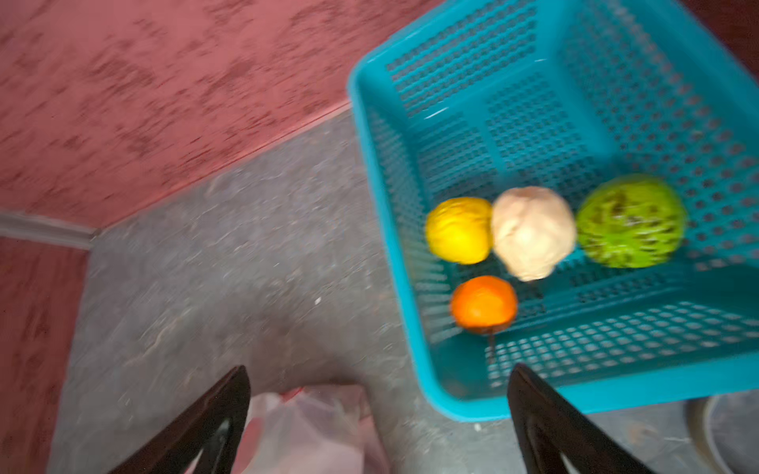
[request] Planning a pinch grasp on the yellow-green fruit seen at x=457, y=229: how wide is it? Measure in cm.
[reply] 6.3 cm
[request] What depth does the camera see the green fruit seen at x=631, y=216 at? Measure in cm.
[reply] 20.1 cm
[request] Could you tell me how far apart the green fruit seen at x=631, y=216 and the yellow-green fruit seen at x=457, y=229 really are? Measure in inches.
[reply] 5.1 in
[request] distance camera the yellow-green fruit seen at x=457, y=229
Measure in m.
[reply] 0.259 m
